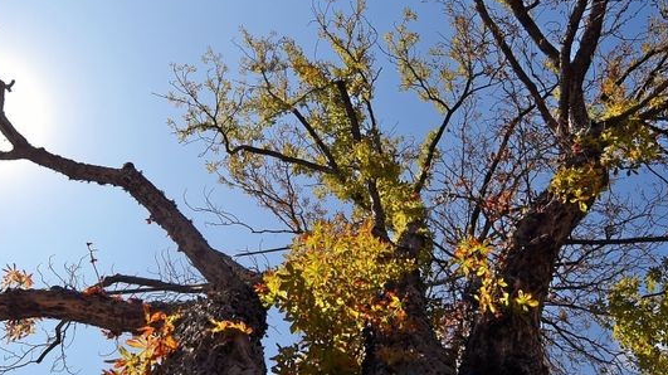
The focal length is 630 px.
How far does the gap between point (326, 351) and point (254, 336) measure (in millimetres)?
455

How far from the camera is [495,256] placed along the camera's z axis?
440 cm

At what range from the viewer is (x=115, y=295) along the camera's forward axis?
4418mm

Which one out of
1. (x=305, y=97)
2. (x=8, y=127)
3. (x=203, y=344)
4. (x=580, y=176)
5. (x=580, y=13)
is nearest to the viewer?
(x=203, y=344)

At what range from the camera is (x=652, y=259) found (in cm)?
700

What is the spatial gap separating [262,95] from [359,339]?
514cm

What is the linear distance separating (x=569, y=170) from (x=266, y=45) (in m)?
5.22

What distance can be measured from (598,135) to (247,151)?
15.9 ft

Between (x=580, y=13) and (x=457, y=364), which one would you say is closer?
(x=457, y=364)

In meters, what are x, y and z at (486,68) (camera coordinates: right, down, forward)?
(1.98, -1.56, 8.33)

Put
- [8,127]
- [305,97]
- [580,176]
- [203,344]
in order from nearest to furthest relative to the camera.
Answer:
[203,344] < [580,176] < [8,127] < [305,97]

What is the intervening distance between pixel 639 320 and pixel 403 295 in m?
2.96

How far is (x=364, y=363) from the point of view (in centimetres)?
383

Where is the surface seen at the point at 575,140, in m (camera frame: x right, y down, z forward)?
(1.77, -0.35, 4.69)

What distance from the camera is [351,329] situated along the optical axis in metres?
3.91

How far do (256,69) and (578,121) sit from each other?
14.8ft

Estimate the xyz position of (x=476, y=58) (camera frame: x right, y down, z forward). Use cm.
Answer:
(185, -169, 831)

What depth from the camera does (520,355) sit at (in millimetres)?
3678

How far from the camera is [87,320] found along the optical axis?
423cm

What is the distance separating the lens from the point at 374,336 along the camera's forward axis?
12.8 ft

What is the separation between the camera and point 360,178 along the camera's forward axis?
694 centimetres

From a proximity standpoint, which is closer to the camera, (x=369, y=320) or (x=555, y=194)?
(x=369, y=320)

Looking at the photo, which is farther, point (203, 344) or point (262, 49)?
point (262, 49)
